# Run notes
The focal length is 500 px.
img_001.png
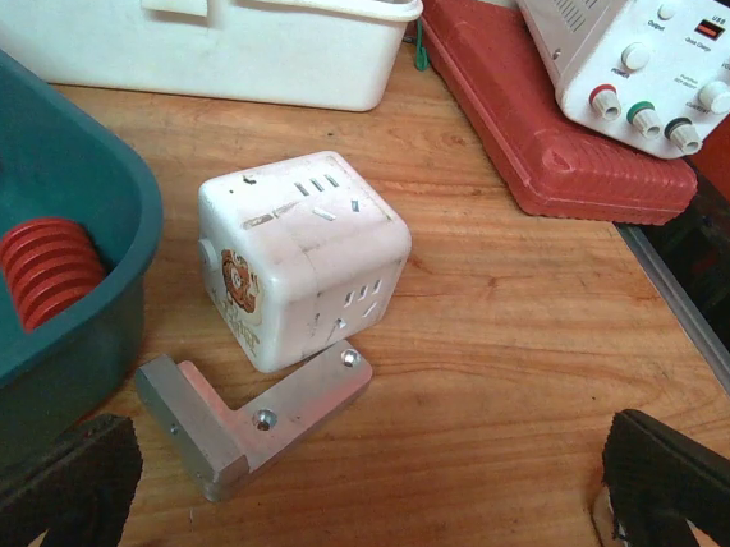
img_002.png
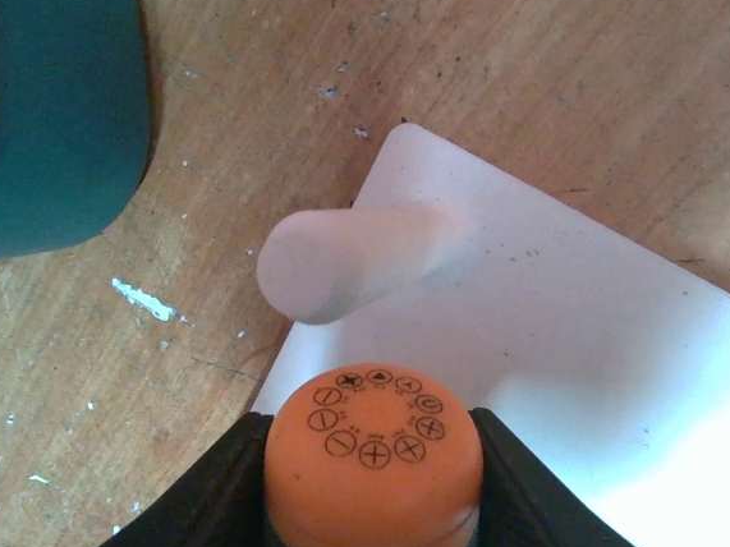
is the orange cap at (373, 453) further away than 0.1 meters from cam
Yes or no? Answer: no
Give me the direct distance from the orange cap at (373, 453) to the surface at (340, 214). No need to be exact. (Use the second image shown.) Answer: 0.03 meters
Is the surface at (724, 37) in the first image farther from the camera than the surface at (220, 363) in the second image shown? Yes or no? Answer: yes
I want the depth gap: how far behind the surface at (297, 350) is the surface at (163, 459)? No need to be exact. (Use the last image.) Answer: 0.04 meters
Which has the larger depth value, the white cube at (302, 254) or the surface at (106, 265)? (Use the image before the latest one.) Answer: the surface at (106, 265)
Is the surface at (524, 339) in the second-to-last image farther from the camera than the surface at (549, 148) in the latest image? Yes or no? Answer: yes
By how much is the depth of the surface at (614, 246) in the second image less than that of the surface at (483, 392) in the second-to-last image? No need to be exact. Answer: 0.11 meters
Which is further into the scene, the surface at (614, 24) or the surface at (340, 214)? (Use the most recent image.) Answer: the surface at (614, 24)
